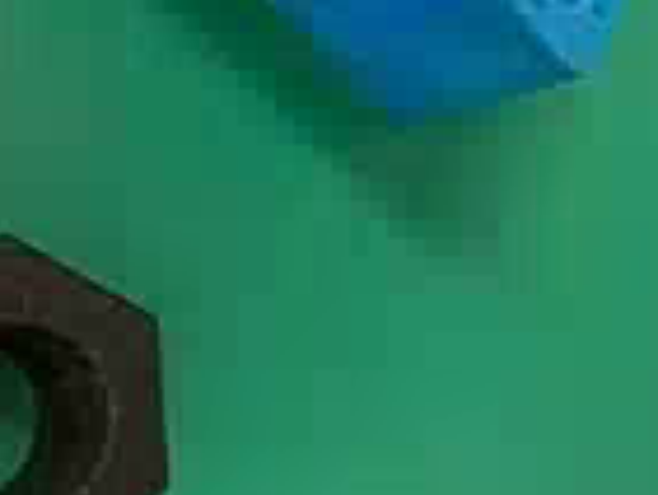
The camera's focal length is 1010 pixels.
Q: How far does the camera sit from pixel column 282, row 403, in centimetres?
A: 38.1 centimetres or so.
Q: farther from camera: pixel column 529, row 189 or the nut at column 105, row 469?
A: I think pixel column 529, row 189.
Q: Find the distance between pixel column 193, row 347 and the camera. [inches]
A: Roughly 14.3 inches from the viewpoint.
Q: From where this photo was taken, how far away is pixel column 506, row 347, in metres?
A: The camera is 0.463 metres from pixel column 506, row 347.
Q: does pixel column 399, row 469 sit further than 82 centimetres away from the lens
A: No
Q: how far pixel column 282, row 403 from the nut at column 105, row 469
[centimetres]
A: ~10.6 centimetres
